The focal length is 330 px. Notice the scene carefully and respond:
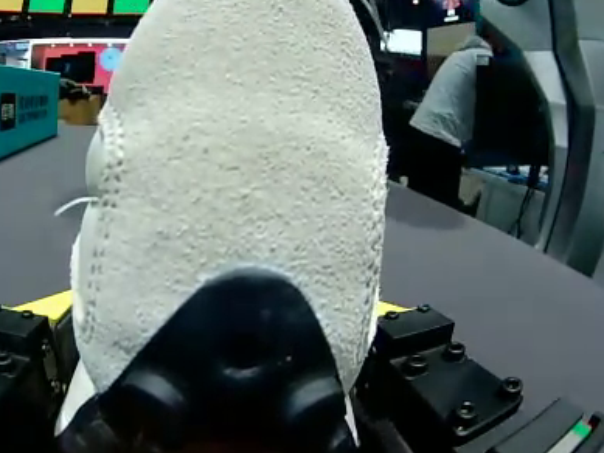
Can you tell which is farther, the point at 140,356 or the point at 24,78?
the point at 24,78

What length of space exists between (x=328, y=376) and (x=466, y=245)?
0.282 m

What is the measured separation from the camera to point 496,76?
1011 mm

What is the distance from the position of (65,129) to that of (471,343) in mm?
900

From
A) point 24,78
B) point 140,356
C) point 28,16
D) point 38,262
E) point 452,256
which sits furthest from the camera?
point 28,16

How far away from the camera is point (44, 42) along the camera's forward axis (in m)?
3.221

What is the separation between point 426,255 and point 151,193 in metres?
0.249

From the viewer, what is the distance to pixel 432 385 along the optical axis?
0.062m

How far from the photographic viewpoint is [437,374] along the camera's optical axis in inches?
2.61

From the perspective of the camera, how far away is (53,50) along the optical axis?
3362mm

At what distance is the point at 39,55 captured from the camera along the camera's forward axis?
10.740 feet

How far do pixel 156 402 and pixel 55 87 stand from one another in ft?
2.332

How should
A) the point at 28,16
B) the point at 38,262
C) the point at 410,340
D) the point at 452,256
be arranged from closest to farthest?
the point at 410,340 < the point at 38,262 < the point at 452,256 < the point at 28,16

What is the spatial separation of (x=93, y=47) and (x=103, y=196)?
5425 millimetres

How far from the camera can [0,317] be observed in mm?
53

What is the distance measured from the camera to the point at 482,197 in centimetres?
108.2

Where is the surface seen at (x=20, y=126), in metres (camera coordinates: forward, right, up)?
(0.358, -0.435, 0.146)

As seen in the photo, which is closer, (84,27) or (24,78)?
(24,78)

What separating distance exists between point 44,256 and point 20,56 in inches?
221.53

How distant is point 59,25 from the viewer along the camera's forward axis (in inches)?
127.45

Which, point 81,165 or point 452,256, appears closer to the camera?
point 452,256

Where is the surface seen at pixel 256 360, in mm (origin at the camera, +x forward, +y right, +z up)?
(50, -6, -22)

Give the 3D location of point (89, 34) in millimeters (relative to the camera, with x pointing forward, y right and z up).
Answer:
(3544, -3094, 2859)
